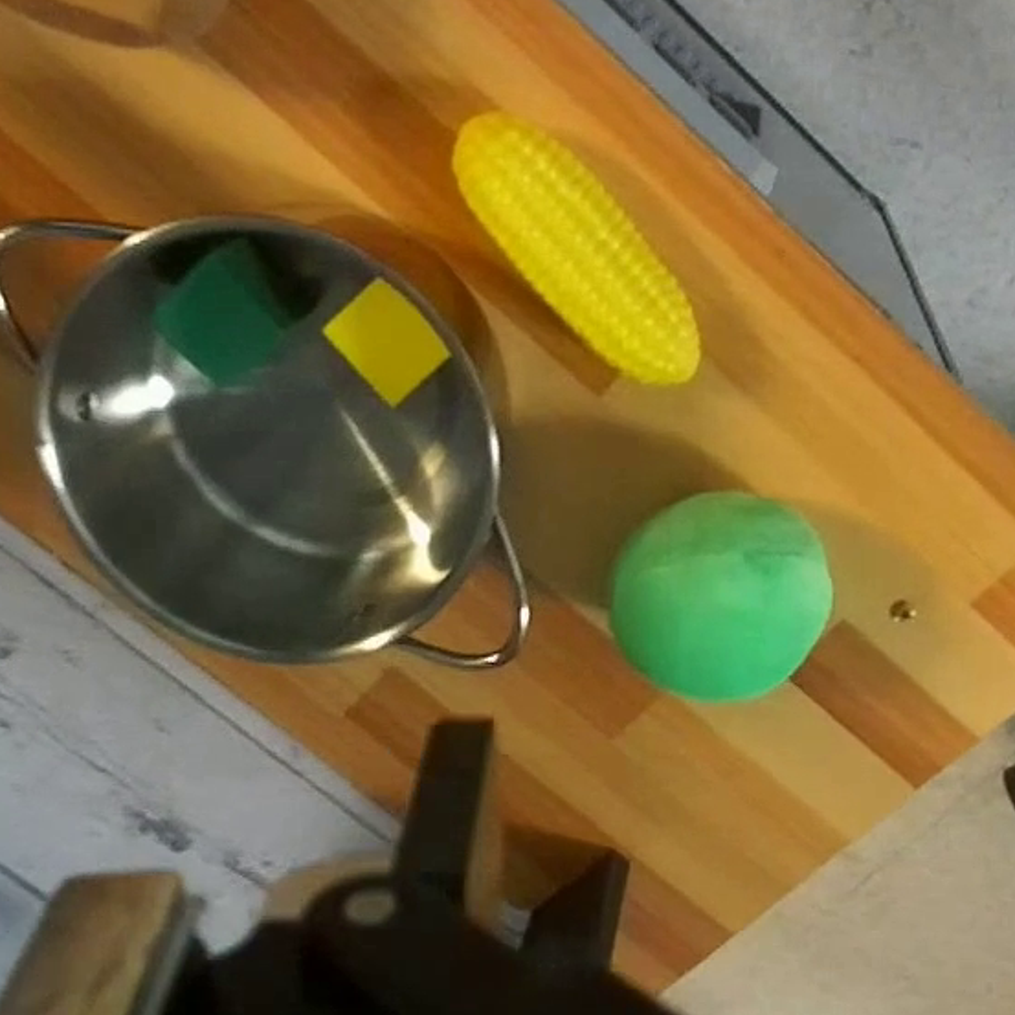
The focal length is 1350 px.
Point to the shiny round metal pot.
Answer:
(252, 511)
Looking at the picture, what's the actual width of the bright green rounded plush toy? Round it. Say it as you would aloud.
Answer:
Six centimetres.
